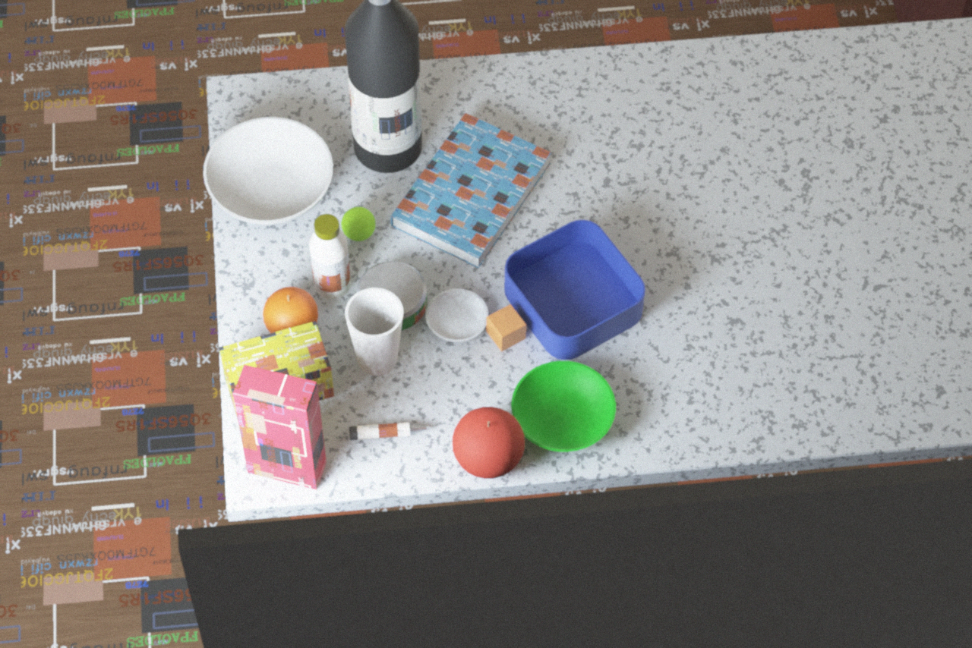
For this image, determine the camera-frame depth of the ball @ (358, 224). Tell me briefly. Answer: 9.0 feet, roughly.
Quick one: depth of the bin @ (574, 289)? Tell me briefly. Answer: That's 9.0 feet.
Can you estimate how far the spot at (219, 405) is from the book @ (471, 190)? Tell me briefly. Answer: roughly 3.0 feet
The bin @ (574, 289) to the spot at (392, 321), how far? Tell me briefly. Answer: Approximately 0.8 feet.
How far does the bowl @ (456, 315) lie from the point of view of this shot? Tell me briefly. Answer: I'd estimate 8.9 feet.
